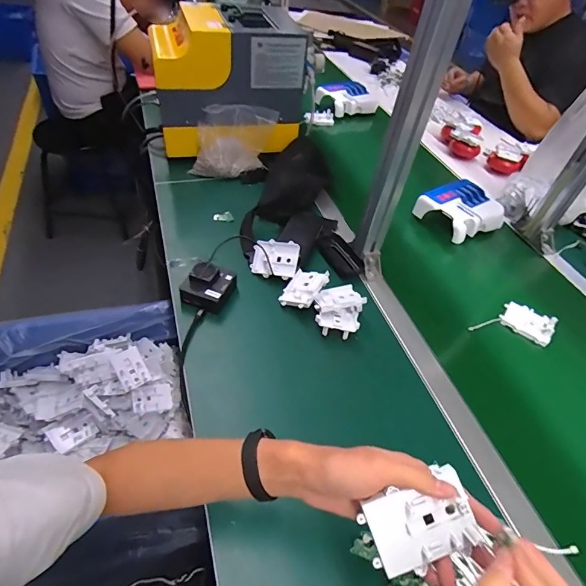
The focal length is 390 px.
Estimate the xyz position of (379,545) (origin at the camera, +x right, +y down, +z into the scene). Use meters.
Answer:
(0.069, 0.200, 0.309)

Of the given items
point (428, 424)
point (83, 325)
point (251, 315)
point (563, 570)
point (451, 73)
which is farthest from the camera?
point (451, 73)

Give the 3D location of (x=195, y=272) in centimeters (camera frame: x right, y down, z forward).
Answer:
(-16.0, -3.4, 63.6)

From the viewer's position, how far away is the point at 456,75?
1342 mm

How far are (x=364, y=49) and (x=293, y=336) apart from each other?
147.1 centimetres

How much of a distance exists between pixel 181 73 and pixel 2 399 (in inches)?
29.40

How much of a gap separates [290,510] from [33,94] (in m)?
2.194

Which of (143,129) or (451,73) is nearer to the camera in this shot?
(143,129)

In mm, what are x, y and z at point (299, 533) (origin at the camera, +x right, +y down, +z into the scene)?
(8, 310, 501)

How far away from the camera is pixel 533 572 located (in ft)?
0.788

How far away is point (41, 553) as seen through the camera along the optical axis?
31.0 centimetres

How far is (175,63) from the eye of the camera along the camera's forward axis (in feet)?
2.434

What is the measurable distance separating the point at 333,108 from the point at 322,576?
113.7cm

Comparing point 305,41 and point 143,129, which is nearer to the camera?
point 305,41

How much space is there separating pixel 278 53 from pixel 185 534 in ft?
3.117

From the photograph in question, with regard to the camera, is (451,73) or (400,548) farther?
(451,73)

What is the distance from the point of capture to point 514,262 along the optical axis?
915 mm

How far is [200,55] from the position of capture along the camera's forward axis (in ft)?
2.501

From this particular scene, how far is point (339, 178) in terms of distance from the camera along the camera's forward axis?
1363 mm

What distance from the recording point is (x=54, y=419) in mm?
767

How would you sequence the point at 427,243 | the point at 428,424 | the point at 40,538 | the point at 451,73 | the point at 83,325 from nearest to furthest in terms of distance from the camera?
the point at 40,538, the point at 428,424, the point at 83,325, the point at 427,243, the point at 451,73

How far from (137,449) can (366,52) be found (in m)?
1.710

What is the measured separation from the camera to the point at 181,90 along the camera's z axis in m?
0.801
